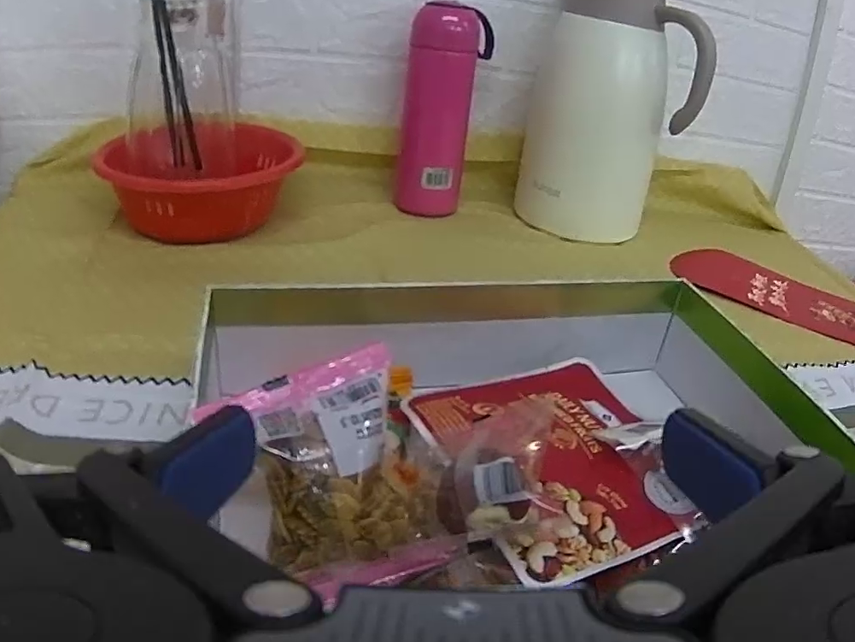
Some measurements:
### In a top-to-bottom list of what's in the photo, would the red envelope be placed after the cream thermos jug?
yes

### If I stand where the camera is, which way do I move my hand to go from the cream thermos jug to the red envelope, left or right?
right

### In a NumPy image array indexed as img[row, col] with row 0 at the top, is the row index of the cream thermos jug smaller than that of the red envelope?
yes

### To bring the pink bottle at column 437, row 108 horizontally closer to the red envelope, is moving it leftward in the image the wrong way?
yes

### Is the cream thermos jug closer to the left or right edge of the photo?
right

